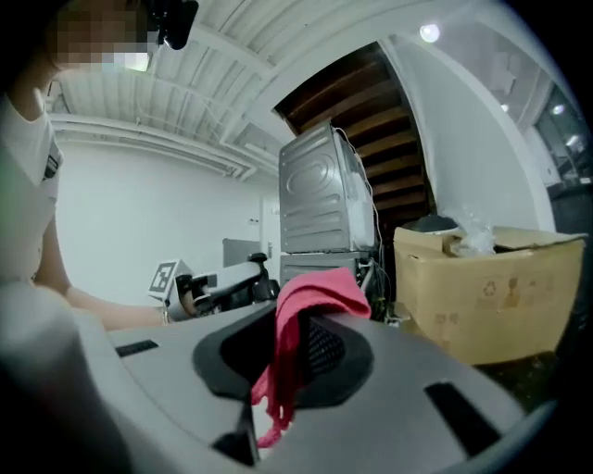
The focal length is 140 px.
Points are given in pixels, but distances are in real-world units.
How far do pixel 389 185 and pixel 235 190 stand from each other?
7.789ft

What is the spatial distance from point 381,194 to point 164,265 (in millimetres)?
2217

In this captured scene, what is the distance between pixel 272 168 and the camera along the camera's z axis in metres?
2.198

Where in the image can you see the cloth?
(298, 319)

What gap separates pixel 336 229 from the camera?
66.7 cm

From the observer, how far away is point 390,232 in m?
1.852

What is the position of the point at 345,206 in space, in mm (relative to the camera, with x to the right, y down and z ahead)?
(278, -147, 648)

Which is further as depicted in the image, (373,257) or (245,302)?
(373,257)

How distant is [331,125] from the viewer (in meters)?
0.724

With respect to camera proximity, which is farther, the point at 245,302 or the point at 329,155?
the point at 329,155

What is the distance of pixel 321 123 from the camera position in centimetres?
75.5

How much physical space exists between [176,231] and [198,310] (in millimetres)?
1992

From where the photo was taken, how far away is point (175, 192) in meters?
1.604

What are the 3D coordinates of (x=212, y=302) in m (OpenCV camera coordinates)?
(-0.103, 0.089, 0.168)

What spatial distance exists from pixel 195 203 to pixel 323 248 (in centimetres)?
197.0

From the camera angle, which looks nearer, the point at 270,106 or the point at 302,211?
the point at 302,211

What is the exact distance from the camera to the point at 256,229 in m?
2.531

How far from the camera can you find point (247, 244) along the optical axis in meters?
2.178
